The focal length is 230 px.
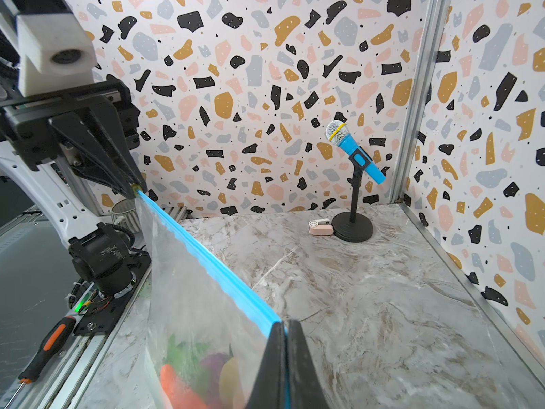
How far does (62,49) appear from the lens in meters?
0.163

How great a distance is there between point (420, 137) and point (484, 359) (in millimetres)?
511

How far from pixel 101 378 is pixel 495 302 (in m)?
0.734

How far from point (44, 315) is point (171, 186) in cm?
40.2

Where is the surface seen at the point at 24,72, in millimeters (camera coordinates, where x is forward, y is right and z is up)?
(183, -185, 92)

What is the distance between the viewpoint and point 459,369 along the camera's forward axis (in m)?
0.347

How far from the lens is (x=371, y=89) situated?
618 mm

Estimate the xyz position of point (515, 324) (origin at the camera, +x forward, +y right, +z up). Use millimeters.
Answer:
(396, 449, -207)

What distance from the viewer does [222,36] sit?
1.884ft

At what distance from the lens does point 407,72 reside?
1.941ft

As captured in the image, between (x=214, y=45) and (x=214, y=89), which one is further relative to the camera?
(x=214, y=89)

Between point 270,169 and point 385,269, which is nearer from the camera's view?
point 385,269

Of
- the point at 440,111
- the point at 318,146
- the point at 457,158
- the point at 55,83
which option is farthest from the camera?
the point at 318,146

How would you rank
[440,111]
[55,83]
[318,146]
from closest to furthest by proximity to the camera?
[55,83], [440,111], [318,146]

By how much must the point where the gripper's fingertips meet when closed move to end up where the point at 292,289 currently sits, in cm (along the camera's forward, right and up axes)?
(40.1, 4.0, -12.4)

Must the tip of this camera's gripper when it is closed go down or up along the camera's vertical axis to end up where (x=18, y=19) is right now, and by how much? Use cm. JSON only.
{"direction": "up", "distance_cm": 15.3}

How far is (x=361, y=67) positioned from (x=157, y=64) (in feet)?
1.747

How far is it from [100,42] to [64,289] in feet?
1.828

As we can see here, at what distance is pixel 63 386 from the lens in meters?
0.394

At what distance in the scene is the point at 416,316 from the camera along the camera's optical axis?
0.421m

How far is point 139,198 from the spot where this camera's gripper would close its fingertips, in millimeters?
191

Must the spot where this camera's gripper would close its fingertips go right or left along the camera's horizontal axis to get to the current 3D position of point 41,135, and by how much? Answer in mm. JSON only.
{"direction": "left", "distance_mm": 199}

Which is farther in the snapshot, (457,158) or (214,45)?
(214,45)

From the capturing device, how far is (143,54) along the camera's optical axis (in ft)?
1.946

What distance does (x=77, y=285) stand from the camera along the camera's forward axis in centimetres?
55.0

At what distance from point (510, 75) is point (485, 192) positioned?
203 millimetres

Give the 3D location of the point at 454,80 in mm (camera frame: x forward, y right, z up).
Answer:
(499, 420, 267)
